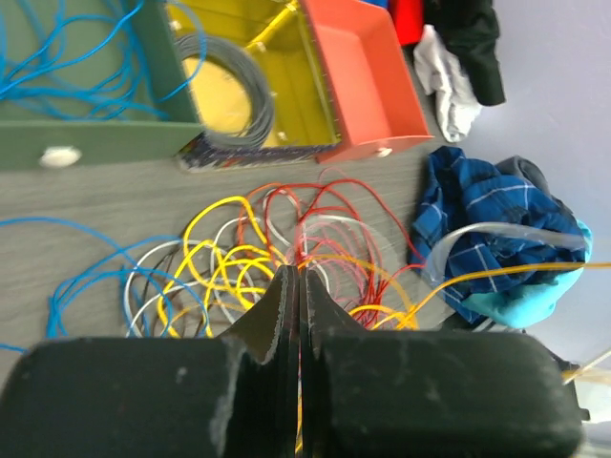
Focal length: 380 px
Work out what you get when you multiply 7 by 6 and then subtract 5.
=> Multiplying 7 by 6 and then subtracting 5 gives 37.
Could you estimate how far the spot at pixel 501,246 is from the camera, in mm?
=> approximately 542 mm
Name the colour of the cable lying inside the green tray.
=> Bright blue
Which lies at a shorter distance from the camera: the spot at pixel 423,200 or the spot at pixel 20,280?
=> the spot at pixel 20,280
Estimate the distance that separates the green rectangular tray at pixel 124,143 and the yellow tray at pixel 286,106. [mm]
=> approximately 219 mm
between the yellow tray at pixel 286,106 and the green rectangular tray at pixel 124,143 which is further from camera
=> the yellow tray
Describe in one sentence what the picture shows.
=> A dark gripper is held above a grey surface with tangled colourful cables, beside open trays and some crumpled fabric.
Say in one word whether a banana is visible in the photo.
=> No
